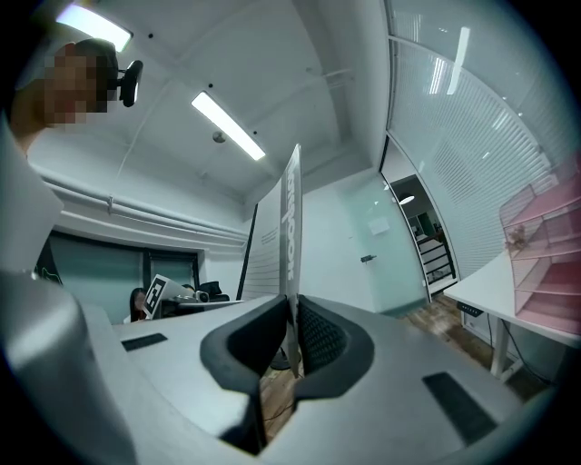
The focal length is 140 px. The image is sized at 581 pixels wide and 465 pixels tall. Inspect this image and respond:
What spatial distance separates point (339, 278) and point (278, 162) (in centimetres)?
253.6

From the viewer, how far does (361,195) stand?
2.077m

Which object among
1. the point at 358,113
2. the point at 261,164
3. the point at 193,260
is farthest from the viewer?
the point at 261,164

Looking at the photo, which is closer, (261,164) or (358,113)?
(358,113)

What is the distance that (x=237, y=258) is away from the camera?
2.678 metres

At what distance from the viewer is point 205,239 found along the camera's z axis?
2132 millimetres

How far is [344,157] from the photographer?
241.8cm

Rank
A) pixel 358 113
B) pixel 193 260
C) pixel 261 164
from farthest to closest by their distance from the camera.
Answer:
pixel 261 164 → pixel 193 260 → pixel 358 113

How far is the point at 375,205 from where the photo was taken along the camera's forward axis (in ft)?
6.390

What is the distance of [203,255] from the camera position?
81.90 inches

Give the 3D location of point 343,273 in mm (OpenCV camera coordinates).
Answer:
(799, 680, 1942)

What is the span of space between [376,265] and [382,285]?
0.996 ft

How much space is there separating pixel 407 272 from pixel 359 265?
707 millimetres

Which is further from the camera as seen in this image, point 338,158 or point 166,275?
point 338,158

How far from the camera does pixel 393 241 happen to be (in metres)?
1.727

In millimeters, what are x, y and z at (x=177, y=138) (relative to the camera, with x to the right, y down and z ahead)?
(-1819, -1453, 1591)

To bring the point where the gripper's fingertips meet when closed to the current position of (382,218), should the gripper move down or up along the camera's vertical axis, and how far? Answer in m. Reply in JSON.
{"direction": "up", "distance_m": 0.211}

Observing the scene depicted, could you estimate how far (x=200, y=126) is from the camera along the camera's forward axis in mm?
1593

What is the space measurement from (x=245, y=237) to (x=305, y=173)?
5.991 feet

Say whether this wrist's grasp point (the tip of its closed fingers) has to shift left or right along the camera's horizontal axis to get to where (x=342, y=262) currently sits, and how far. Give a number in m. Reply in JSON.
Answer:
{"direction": "right", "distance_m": 0.800}

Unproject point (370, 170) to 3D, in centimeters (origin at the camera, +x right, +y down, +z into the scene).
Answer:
(140.5, -102.6, 210.3)

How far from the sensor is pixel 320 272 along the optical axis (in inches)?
82.75

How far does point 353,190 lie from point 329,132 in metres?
1.233

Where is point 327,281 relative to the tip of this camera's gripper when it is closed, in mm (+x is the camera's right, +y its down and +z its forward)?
(577, 776, 1916)

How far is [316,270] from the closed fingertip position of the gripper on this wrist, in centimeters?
216.8

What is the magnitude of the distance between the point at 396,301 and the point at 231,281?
8.908ft
